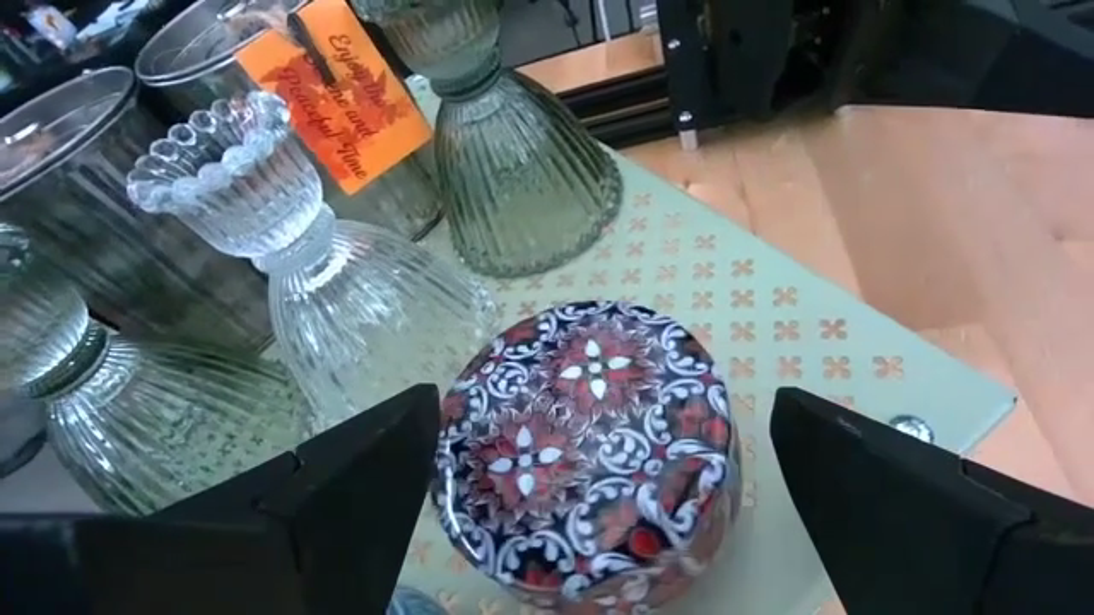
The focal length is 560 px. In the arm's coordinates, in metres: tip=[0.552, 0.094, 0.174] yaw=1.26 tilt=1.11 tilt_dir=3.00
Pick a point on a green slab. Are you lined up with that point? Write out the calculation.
Green slab: pixel (778, 316)
Going straight down, the gripper lands at: (603, 410)
Error right in the picture ≈ 0.043 m
Error up in the picture ≈ 0.040 m
Picture right, in the arm's axes = (cos(yaw), sin(yaw)) = (cos(1.26), sin(1.26)) = (0.306, 0.952)
Picture up, in the arm's axes = (-sin(yaw), cos(yaw)) = (-0.952, 0.306)
Move = error right × picture right + error up × picture up = 0.043 × (0.306, 0.952) + 0.040 × (-0.952, 0.306) = (-0.025, 0.053) m
Goal = tip + move = (0.552, 0.094) + (-0.025, 0.053) = (0.527, 0.147) m
Length of the move = √((-0.025)² + 0.053²) = 0.059 m
Lined up (within 0.02 m)? 0.059 ≥ 0.02, so no
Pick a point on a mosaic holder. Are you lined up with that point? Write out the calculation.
Mosaic holder: pixel (588, 448)
Going straight down, the gripper lands at: (603, 410)
Error right in the picture ≈ -0.001 m
Error up in the picture ≈ -0.013 m
Picture right, in the arm's axes = (cos(yaw), sin(yaw)) = (cos(1.26), sin(1.26)) = (0.306, 0.952)
Picture up, in the arm's axes = (-sin(yaw), cos(yaw)) = (-0.952, 0.306)
Move = error right × picture right + error up × picture up = -0.001 × (0.306, 0.952) + (-0.013) × (-0.952, 0.306) = (0.012, -0.005) m
Goal = tip + move = (0.552, 0.094) + (0.012, -0.005) = (0.564, 0.089) m
Length of the move = √(0.012² + (-0.005)²) = 0.013 m
Lined up (within 0.02 m)? 0.013 < 0.02, so yes
